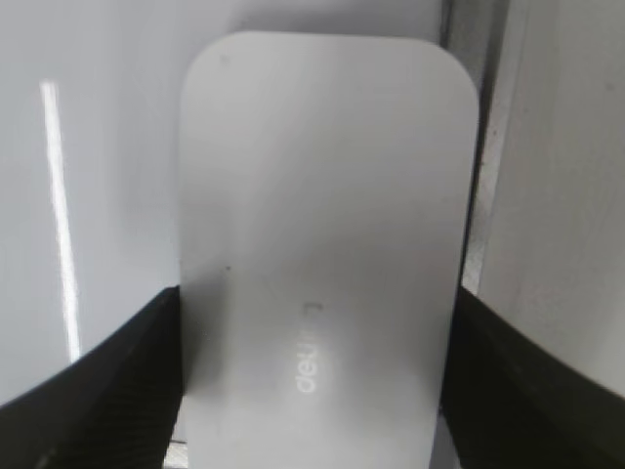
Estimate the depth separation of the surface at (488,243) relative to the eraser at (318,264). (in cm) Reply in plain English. It's 3.4 centimeters deeper.
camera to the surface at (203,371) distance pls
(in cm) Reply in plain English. It's about 10.8 centimeters away.
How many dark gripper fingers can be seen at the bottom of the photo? There are two dark gripper fingers.
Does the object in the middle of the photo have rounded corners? Yes, its visible corners are rounded.
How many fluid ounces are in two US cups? Two US cups equal 16 US fluid ounces.
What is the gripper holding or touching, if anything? A pale grey object with rounded corners
